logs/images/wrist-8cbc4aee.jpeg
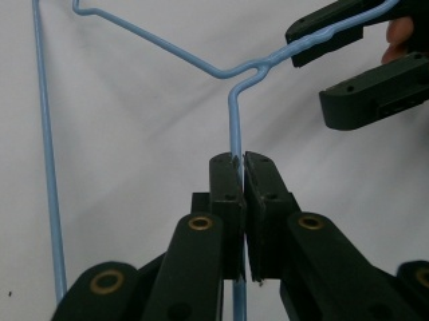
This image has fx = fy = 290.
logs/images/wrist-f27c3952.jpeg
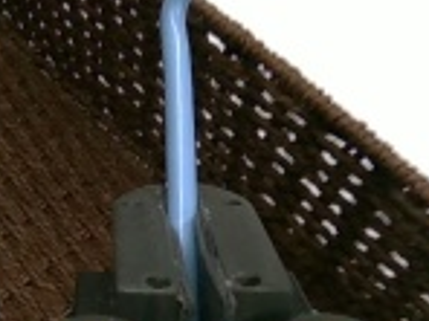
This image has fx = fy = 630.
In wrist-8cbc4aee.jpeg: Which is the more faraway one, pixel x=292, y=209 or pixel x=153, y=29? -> pixel x=153, y=29
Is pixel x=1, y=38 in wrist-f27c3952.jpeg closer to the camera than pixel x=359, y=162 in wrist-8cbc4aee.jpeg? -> Nope.
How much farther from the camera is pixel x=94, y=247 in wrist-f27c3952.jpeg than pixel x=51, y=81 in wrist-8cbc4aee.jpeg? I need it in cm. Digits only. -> 8.9
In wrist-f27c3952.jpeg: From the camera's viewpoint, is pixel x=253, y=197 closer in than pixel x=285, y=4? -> Yep.
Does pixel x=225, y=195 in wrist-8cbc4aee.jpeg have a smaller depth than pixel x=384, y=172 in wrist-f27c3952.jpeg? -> Yep.
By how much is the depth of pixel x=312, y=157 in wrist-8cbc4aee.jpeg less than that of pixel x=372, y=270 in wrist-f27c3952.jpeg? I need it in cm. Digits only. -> 3.1
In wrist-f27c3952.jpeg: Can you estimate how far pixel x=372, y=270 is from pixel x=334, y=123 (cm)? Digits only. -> 5.5
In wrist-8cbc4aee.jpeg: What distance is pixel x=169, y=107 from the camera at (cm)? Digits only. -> 20.0
